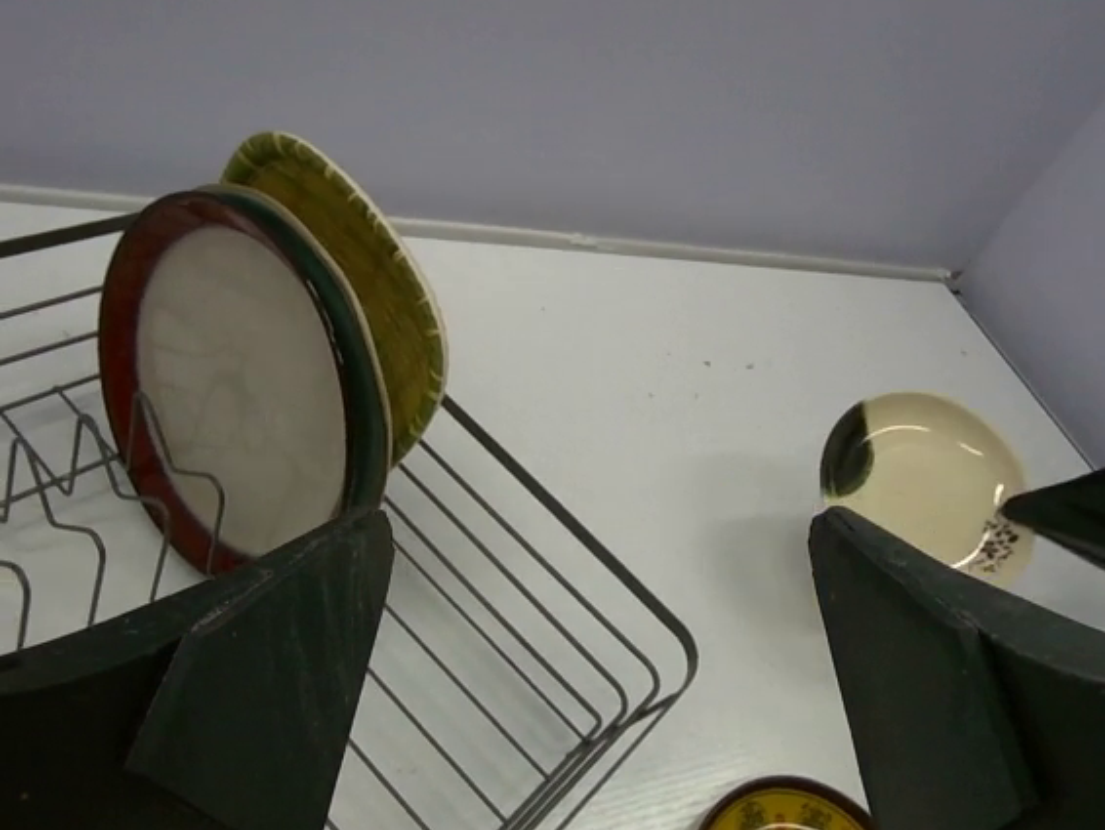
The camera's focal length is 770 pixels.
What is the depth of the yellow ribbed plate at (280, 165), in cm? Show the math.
Physical span ≈ 15.1 cm
Opposite edges: (267, 134), (433, 412)
Span in pixels = √((433 - 267)² + (412 - 134)²) = 324 px
Depth = focal length · physical span / span in pixels = 770 · 15.1 / 324 = 35.9 cm
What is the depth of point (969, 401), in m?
0.805
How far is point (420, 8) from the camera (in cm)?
56.7
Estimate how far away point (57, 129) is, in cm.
55.8
